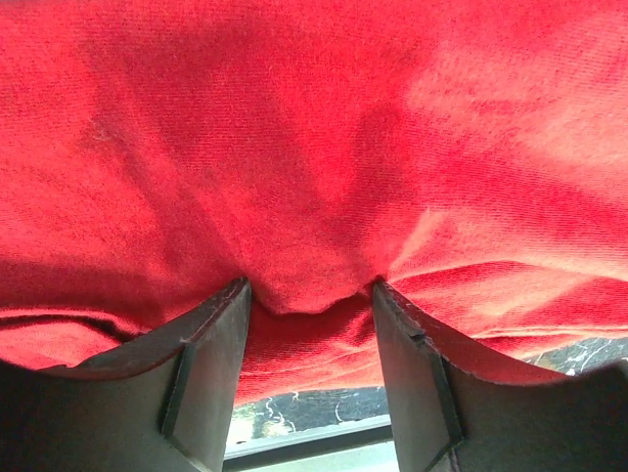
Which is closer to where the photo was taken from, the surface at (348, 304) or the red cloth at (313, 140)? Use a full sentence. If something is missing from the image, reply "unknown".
Of the surface at (348, 304) and the red cloth at (313, 140), nearest the camera position is the red cloth at (313, 140).
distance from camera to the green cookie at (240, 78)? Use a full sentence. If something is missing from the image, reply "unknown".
unknown
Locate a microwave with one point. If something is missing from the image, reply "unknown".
unknown
